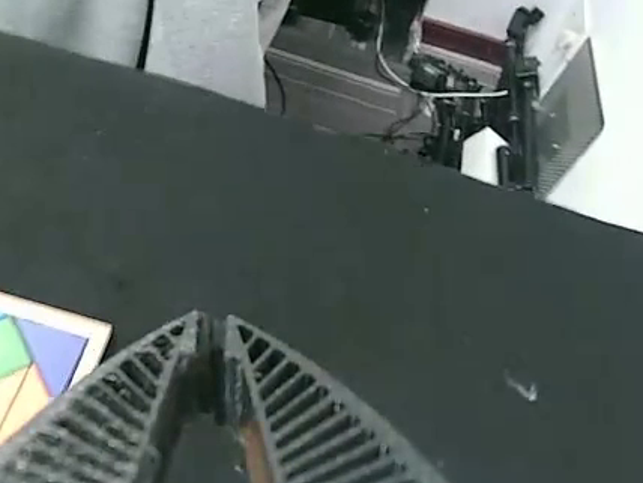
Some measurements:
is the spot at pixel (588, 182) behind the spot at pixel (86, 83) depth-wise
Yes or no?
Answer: yes
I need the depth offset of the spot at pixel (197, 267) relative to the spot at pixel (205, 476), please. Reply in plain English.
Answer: The depth of the spot at pixel (197, 267) exceeds that of the spot at pixel (205, 476) by 75 mm.
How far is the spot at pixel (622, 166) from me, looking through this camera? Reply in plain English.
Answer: The camera sees the spot at pixel (622, 166) at a depth of 1394 mm.
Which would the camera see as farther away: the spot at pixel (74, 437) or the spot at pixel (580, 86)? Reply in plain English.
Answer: Checking the spot at pixel (74, 437) against the spot at pixel (580, 86), the farther from the camera turns out to be the spot at pixel (580, 86).
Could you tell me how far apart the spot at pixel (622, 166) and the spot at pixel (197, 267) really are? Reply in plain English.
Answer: distance from the spot at pixel (622, 166) to the spot at pixel (197, 267) is roughly 1166 mm
